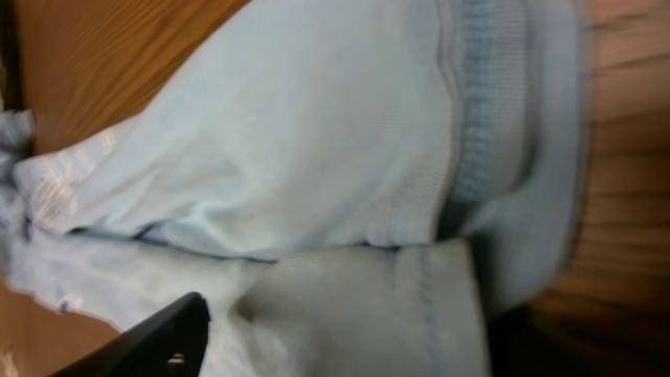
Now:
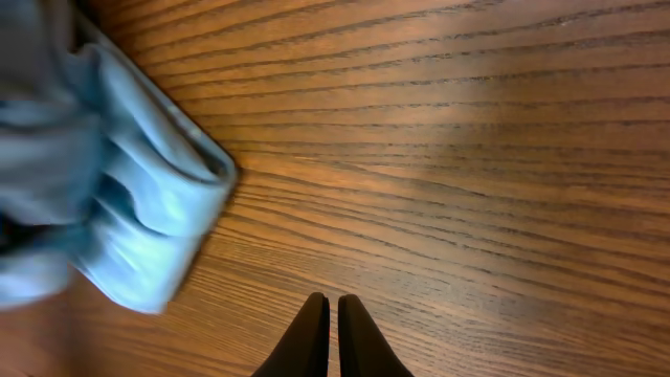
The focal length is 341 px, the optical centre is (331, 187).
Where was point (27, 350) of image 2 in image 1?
out of view
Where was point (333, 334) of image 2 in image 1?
out of view
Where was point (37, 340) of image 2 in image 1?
out of view
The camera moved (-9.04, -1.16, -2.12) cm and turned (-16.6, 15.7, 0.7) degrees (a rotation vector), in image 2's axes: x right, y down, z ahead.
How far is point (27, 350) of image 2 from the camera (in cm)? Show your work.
In image 1: out of view, so can't triangulate
Estimated depth ≈ 43.7 cm
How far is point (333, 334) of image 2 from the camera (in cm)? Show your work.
In image 1: out of view, so can't triangulate
Estimated depth ≈ 20.4 cm
